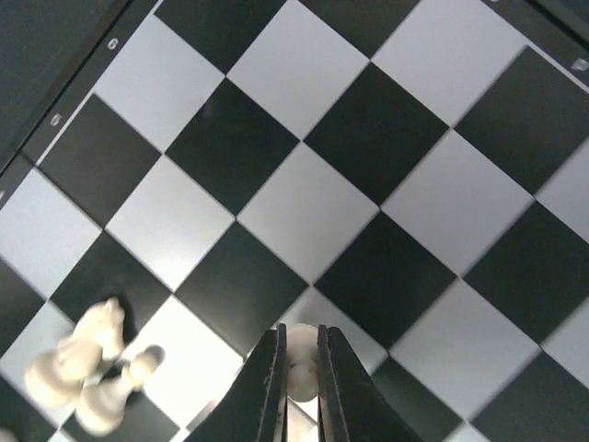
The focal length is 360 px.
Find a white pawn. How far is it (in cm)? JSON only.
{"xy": [301, 335], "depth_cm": 9.4}
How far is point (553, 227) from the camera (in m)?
0.104
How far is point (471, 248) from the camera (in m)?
0.107
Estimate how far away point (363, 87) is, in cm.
10.8
